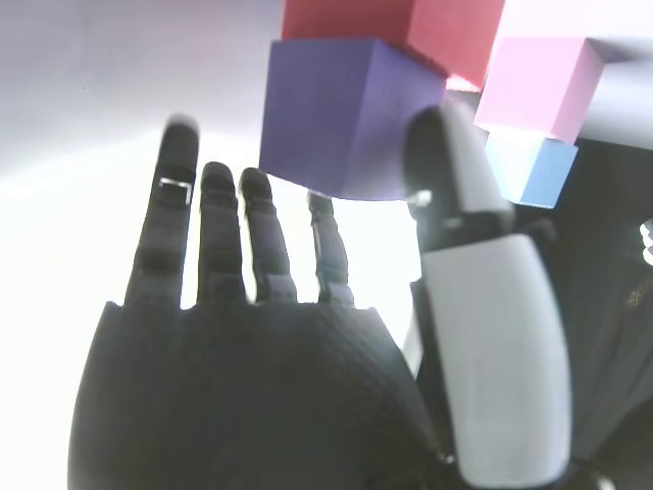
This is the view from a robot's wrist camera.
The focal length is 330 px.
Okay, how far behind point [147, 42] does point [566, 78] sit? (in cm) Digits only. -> 3.8
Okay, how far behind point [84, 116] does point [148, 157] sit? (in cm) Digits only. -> 2.9
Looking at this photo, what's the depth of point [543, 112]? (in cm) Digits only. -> 23.9
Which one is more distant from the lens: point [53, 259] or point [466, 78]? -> point [53, 259]
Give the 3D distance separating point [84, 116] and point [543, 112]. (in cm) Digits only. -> 31.6
